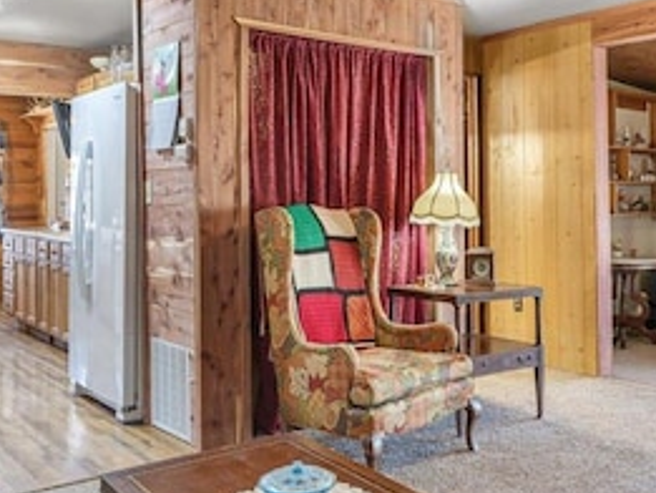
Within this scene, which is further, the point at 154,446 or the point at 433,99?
the point at 433,99

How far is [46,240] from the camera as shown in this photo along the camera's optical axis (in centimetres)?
639

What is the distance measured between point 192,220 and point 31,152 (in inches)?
250

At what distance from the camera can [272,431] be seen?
3.99 m

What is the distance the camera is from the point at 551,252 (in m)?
5.19

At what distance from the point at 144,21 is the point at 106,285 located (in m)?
1.51

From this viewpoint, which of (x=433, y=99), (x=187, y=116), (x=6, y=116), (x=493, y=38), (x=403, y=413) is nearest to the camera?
(x=403, y=413)

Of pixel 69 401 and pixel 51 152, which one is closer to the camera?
pixel 69 401

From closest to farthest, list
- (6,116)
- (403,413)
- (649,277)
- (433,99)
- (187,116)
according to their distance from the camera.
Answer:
(403,413)
(187,116)
(433,99)
(649,277)
(6,116)

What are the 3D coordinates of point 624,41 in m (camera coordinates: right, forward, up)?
(2.01, 4.73, 1.38)

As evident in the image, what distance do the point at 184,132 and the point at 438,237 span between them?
147 centimetres

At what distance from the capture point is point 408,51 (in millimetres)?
4445

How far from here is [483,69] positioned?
5.72 metres

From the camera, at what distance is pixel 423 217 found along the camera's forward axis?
4.01 meters

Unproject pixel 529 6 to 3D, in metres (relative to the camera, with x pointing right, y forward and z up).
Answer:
(1.35, 4.74, 1.61)

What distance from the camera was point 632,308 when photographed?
6.28m

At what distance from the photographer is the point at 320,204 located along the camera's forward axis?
164 inches

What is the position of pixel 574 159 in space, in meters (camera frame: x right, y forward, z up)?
(1.73, 4.98, 0.61)

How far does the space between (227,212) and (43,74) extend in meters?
3.73

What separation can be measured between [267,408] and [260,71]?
5.78 ft

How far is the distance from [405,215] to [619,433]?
1737mm

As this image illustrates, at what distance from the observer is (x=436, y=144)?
182 inches

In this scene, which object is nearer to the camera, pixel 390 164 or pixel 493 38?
pixel 390 164
